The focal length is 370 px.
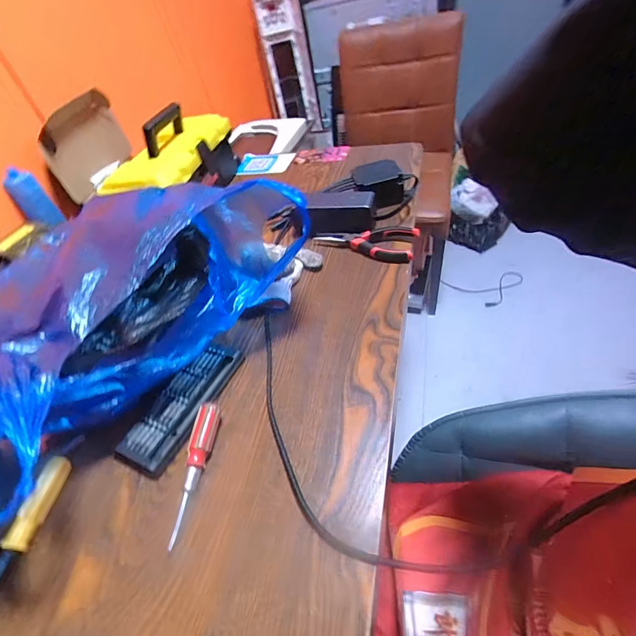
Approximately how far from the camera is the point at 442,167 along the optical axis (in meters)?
1.15

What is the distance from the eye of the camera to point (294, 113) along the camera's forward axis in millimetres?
1551

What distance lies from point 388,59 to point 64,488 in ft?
3.92

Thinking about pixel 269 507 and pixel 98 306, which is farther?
pixel 98 306

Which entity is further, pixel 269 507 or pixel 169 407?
pixel 169 407

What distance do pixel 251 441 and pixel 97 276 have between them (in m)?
0.24

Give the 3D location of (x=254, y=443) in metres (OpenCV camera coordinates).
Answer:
(-0.064, 0.126, 0.370)

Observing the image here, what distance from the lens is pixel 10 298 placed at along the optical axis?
0.42m

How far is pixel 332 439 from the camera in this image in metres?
0.36

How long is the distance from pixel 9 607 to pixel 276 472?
0.24 m

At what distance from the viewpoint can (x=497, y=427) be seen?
51.4cm

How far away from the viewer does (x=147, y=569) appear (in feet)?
1.01

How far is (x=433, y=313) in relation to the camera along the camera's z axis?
1343mm

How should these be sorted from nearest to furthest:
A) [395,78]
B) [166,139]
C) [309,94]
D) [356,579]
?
[356,579], [166,139], [395,78], [309,94]

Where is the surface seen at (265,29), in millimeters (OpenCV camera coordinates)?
(-181, -1004, 1283)

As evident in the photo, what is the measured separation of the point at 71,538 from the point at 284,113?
5.443 ft

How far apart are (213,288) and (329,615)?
0.35m

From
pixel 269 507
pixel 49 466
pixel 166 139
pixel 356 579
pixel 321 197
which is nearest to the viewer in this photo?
pixel 356 579

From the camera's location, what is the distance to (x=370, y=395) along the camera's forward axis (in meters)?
0.39

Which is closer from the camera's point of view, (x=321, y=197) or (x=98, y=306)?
(x=98, y=306)

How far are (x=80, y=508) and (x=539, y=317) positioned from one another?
1298mm

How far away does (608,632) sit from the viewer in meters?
0.21

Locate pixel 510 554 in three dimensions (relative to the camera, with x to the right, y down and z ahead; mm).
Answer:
(184, 225, 352)
